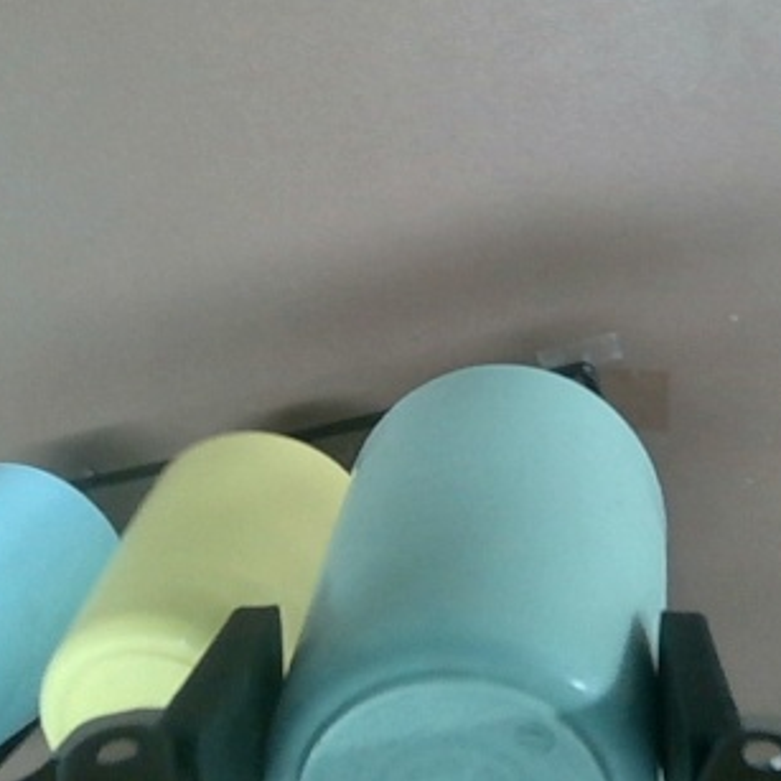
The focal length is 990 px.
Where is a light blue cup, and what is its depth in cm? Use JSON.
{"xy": [464, 756], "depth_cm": 12.6}
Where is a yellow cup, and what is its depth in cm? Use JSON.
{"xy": [232, 527], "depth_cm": 25.8}
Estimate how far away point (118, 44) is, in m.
0.35
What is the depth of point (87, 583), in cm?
28.1
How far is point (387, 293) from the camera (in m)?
0.36
